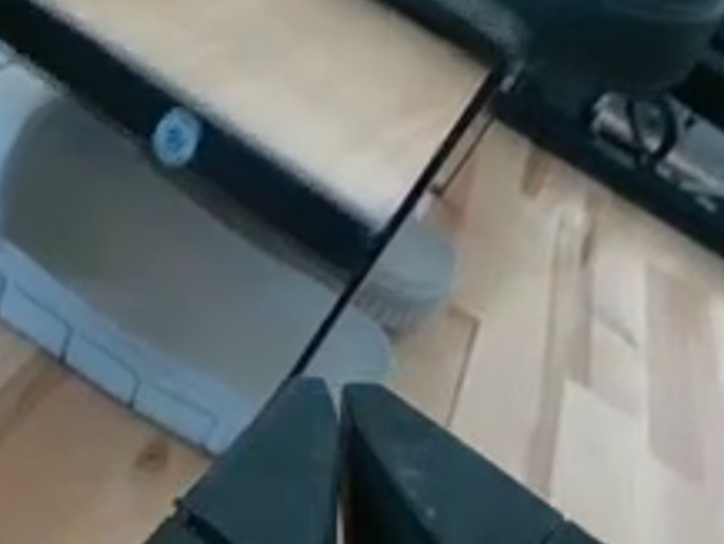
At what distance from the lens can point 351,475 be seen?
91mm

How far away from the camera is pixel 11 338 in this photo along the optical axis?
0.329 meters

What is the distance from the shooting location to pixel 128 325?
0.326 meters

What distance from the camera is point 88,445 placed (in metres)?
0.312

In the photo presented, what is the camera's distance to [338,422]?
0.095 meters

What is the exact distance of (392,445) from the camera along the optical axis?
8.9cm
